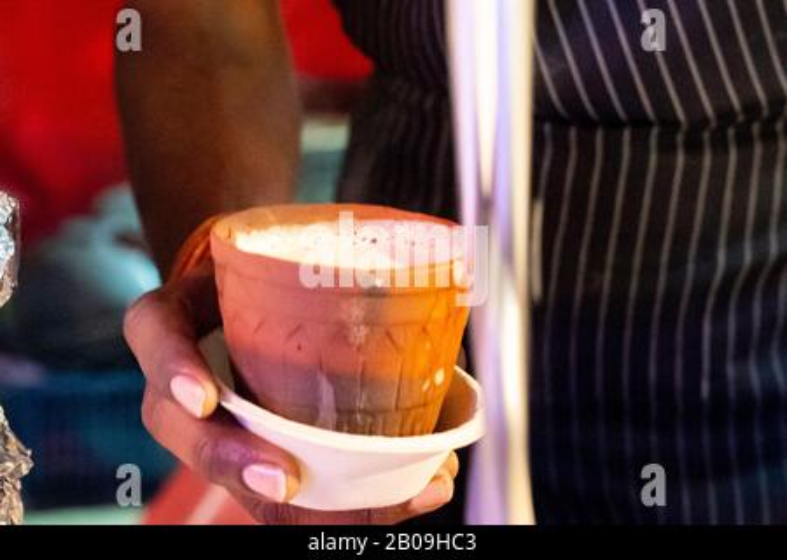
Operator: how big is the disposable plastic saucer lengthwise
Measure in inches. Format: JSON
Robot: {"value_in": 3.3}
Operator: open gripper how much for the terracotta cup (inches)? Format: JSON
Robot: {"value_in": 3.3}
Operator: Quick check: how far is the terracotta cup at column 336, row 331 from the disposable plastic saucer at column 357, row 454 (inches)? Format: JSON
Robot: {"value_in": 1.7}
